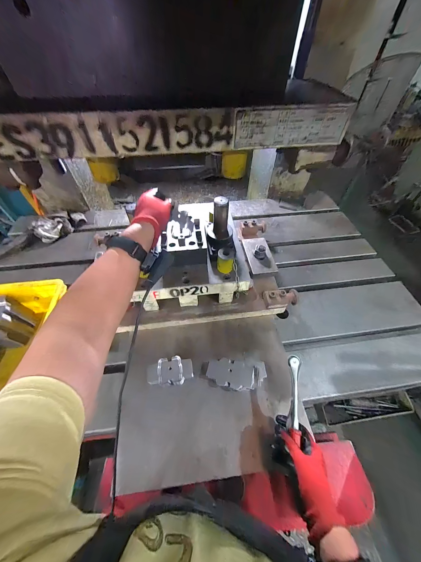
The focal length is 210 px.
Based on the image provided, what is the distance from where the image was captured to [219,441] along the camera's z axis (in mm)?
465

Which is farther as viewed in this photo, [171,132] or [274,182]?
[274,182]

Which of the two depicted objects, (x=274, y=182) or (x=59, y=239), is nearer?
(x=59, y=239)

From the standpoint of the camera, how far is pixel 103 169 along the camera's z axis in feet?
1.11

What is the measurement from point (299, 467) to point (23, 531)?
1.246 feet

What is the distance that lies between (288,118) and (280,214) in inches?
29.34

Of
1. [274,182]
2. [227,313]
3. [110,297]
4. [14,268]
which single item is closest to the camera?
[110,297]

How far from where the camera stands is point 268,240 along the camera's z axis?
33.44 inches

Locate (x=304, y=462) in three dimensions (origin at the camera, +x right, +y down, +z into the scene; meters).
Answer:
(0.163, 0.314, 0.362)

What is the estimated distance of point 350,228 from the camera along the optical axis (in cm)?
93.6

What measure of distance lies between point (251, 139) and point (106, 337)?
1.139 ft

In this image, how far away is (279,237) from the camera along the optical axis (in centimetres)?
86.2

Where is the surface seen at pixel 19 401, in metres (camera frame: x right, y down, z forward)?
(-0.178, 0.113, 0.196)

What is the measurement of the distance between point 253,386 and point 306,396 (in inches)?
5.66

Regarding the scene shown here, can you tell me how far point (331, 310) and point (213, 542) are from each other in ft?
2.08

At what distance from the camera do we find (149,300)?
578 millimetres

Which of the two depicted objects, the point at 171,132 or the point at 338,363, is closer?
the point at 171,132

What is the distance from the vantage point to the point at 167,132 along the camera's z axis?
26.9 centimetres

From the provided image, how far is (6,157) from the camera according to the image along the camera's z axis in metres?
0.27

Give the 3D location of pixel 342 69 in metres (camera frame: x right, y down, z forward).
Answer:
(0.523, -0.837, 0.831)

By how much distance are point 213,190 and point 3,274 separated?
140.3 centimetres

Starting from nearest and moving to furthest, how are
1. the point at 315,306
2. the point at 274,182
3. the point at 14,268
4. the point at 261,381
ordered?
1. the point at 261,381
2. the point at 315,306
3. the point at 14,268
4. the point at 274,182

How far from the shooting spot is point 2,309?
55.1 cm
